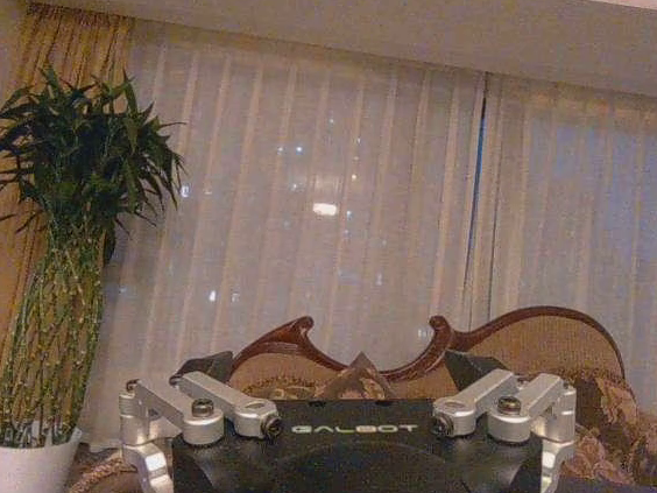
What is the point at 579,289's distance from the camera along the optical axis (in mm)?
2663

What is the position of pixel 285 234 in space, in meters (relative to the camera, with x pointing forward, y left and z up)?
(2.580, 0.241, 0.065)

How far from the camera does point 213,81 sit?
2.642 meters

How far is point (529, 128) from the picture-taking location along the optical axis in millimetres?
2757

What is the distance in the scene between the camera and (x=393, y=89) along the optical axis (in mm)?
2693

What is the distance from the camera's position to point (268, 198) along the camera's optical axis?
102.08 inches

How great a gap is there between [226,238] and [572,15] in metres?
1.929

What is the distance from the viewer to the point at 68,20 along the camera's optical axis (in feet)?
8.176

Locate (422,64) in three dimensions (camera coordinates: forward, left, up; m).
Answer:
(2.720, -0.548, 1.066)

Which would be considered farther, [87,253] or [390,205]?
[390,205]

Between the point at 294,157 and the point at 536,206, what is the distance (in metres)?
1.436

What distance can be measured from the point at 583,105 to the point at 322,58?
1590mm

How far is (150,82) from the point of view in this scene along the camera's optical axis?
2619 mm

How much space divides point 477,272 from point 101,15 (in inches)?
100.09

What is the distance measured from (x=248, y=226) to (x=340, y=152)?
67.4 cm

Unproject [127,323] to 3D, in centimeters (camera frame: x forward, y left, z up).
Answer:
(248.0, 110.5, -42.3)

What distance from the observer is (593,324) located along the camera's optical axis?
195.8 cm

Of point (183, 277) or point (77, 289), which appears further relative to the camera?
point (183, 277)

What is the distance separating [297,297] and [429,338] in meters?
0.755

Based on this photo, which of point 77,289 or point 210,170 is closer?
point 77,289

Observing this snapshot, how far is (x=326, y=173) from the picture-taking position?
262.1 centimetres
